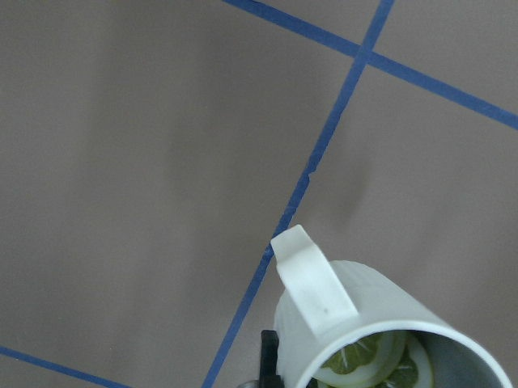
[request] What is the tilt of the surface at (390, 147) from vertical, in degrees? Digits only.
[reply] 90
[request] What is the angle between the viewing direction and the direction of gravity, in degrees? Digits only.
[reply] 19
